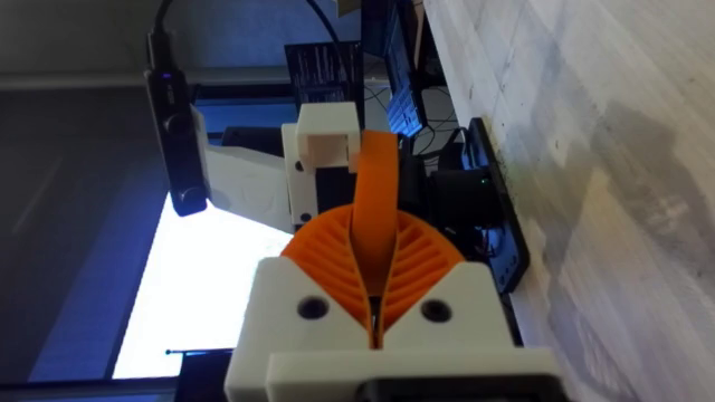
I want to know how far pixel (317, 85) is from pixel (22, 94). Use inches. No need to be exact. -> approximately 107 in
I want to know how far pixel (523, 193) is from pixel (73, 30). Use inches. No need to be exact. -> approximately 138 in
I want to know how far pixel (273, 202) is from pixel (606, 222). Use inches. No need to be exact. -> approximately 9 in
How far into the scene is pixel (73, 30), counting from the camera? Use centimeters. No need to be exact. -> approximately 286 cm
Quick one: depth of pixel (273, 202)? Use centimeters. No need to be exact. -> approximately 31 cm
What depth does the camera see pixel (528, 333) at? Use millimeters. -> approximately 366 mm
